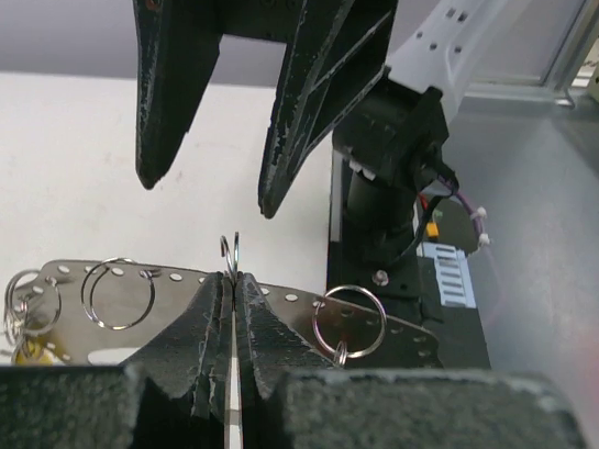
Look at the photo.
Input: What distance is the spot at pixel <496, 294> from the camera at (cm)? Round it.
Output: approx. 45 centimeters
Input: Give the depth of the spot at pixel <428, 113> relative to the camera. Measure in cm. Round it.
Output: approx. 37 centimeters
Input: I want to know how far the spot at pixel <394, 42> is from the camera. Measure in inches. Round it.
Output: approx. 27 inches
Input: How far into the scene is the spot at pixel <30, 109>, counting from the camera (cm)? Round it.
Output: approx. 60 centimeters
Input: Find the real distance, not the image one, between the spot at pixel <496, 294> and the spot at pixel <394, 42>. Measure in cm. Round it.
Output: approx. 40 centimeters
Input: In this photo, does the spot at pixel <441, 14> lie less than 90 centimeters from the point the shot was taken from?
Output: yes
